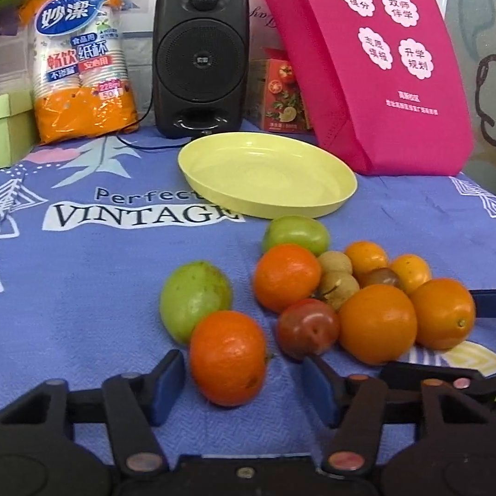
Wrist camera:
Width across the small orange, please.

The small orange: about 3.2 cm.

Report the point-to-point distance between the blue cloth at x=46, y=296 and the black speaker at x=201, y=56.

It comes to 35.4 cm.

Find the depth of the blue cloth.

About 18.6 cm from the camera.

